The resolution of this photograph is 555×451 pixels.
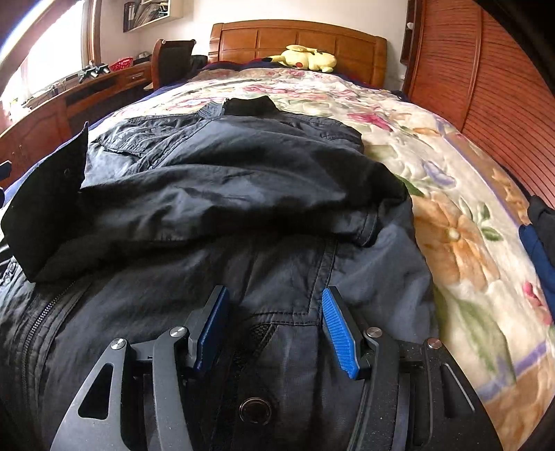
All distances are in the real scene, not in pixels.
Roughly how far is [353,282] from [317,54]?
5.596 ft

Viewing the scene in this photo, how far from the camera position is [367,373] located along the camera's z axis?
2.33 inches

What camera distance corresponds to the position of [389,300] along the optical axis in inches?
4.38

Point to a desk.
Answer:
(70, 93)

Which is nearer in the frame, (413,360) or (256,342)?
(413,360)

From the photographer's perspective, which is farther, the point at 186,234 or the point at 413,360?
the point at 186,234

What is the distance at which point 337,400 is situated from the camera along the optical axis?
0.077 metres

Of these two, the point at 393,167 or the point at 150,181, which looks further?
the point at 393,167

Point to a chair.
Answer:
[173, 56]

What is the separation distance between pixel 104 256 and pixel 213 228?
8.4 cm

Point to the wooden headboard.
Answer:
[298,38]

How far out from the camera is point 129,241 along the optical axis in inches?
4.61

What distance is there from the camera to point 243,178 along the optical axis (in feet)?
0.480

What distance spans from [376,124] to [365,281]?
46.5 cm

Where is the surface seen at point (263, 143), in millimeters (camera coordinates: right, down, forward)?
(-10, -70, 152)

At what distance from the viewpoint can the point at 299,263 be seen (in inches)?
5.43

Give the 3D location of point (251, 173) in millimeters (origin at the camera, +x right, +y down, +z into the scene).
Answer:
(-18, -45, 150)

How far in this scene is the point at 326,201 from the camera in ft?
0.474

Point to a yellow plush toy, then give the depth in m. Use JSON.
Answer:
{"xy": [308, 57], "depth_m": 1.132}

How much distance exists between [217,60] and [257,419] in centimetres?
189.5

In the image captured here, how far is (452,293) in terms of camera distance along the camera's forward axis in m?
0.133
